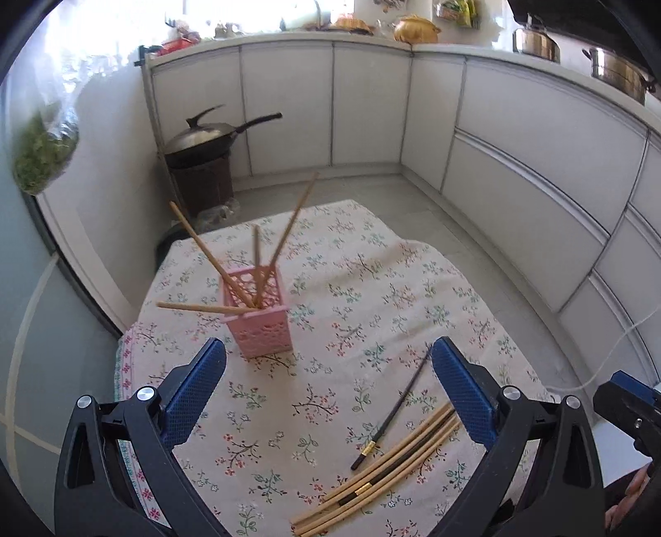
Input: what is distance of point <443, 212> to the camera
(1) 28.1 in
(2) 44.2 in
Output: (2)
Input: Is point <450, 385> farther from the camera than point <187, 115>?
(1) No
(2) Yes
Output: (1)
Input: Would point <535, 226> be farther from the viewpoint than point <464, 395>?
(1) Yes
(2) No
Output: (1)
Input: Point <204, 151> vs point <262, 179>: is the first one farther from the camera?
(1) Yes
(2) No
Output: (2)
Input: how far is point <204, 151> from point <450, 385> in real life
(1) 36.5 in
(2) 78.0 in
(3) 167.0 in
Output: (1)
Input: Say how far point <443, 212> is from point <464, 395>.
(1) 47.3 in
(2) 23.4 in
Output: (1)
